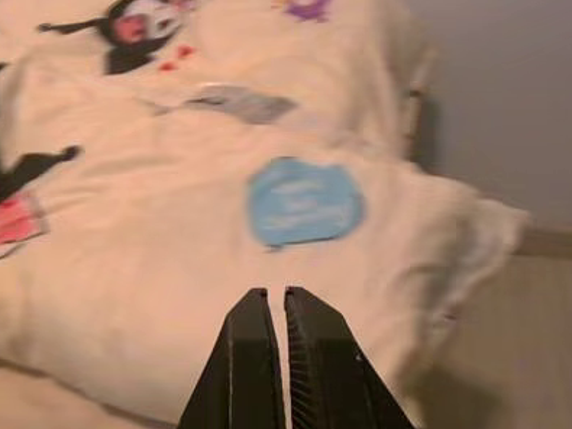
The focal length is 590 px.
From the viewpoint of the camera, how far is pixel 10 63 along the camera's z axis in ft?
1.885

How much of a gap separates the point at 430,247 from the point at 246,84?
0.317 meters

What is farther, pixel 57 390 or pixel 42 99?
pixel 42 99

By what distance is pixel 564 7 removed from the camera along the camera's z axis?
0.912 meters

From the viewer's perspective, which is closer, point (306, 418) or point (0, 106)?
point (306, 418)

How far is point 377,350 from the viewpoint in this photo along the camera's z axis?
345 millimetres

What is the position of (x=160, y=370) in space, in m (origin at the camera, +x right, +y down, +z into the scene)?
(-0.077, 0.095, 0.353)

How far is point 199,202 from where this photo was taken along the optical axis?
0.432 meters

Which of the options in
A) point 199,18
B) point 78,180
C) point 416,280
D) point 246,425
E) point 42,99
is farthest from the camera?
point 199,18

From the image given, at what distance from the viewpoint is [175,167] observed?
466mm

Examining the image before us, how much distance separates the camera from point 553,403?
3.187ft

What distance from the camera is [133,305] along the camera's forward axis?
374 millimetres

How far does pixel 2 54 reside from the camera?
582 millimetres

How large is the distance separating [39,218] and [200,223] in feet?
0.426

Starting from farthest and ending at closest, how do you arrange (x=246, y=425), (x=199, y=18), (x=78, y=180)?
(x=199, y=18) → (x=78, y=180) → (x=246, y=425)

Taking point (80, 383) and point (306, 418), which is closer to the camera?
point (306, 418)

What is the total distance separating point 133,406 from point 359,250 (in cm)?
18.4

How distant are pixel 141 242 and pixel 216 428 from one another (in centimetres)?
34.8

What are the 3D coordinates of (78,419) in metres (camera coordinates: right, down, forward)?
(-0.147, 0.146, 0.403)

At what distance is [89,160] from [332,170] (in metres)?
0.202

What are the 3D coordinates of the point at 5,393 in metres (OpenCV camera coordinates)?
(-0.209, 0.133, 0.415)

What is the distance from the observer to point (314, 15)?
30.71 inches

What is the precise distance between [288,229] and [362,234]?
49 millimetres
